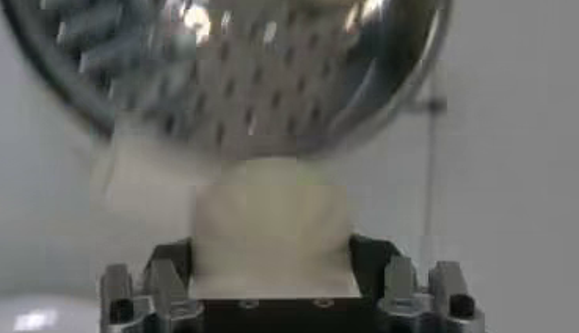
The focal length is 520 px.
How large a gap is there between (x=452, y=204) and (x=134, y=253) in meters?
0.339

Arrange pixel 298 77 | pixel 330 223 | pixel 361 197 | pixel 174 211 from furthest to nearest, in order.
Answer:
1. pixel 361 197
2. pixel 298 77
3. pixel 174 211
4. pixel 330 223

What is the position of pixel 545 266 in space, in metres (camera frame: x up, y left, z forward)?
(-0.086, -0.222, 0.474)

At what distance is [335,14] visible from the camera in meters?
0.392

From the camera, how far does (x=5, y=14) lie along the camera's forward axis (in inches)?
11.18

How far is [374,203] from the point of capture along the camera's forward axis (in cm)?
56.9

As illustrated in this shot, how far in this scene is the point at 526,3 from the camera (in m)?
0.539

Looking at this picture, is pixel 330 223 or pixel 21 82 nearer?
pixel 330 223

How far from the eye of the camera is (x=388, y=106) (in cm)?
32.7

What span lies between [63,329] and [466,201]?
0.409 m

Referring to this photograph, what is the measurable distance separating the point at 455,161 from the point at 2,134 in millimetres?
460

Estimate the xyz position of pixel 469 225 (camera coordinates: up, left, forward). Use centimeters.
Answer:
(-6.0, -18.5, 55.5)

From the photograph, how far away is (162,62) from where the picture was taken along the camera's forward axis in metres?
0.337

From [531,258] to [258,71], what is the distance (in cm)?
30.7

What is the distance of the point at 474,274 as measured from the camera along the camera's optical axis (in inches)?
21.41

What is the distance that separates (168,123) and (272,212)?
0.468 ft

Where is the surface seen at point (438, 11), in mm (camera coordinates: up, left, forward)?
(105, -100, 351)

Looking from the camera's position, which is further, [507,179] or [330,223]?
[507,179]

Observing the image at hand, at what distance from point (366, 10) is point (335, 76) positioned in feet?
0.186

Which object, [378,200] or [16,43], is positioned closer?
[16,43]

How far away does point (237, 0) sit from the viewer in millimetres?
365

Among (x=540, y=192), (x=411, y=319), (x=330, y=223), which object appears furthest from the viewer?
(x=540, y=192)

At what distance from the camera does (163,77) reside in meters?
0.337
